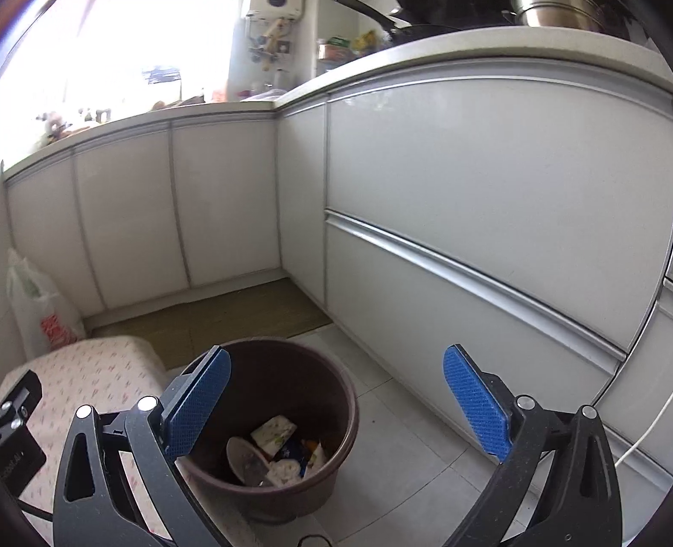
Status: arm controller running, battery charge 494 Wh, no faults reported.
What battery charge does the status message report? 494 Wh
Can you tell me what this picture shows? A two-fingered gripper with blue pads is in a kitchen with white cabinets, facing a round brown bin that has some rubbish in it.
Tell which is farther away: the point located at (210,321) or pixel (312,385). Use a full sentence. From the camera's viewpoint, the farther of the point located at (210,321) and pixel (312,385) is the point located at (210,321).
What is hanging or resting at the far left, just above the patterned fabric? It is a white plastic bag with red printing on it.
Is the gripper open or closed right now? The gripper is open.
